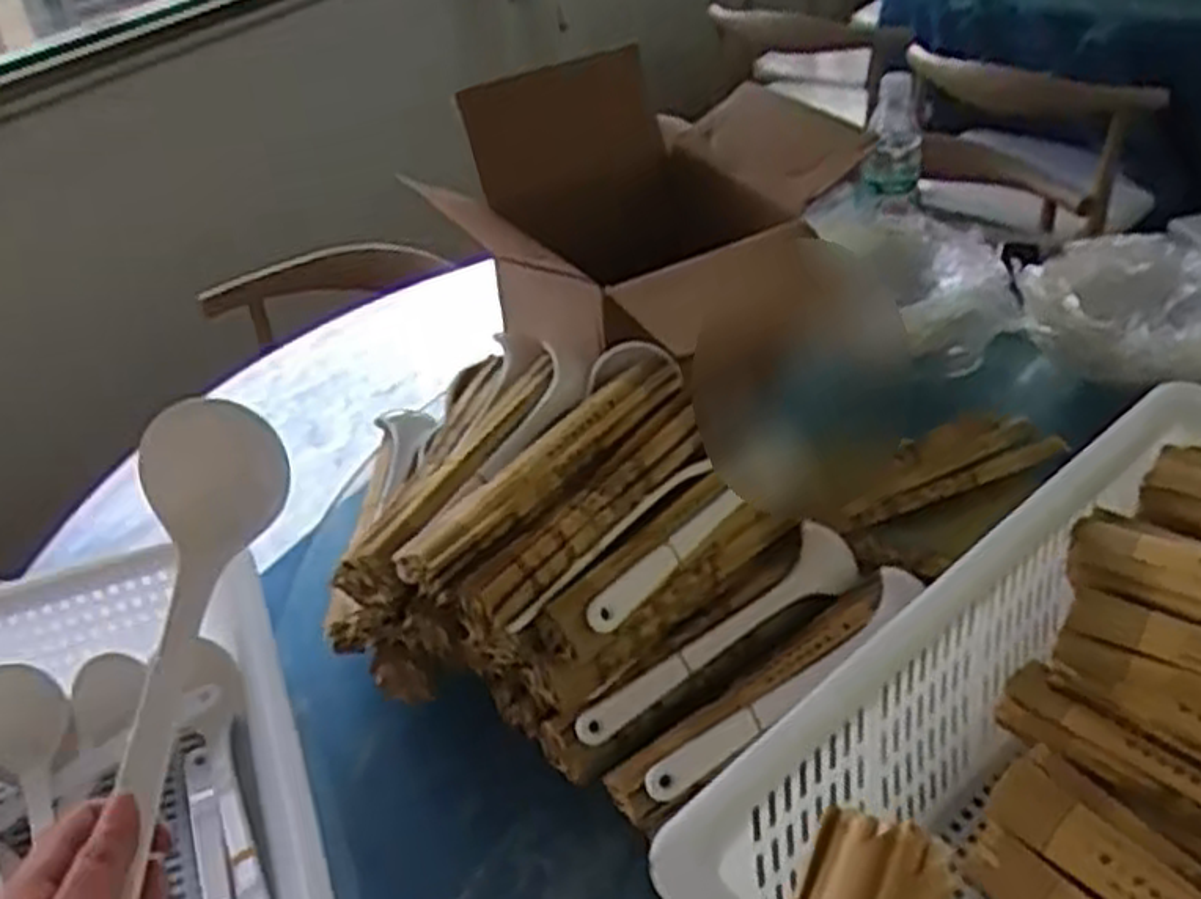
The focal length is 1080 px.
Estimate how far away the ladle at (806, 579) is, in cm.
76.6
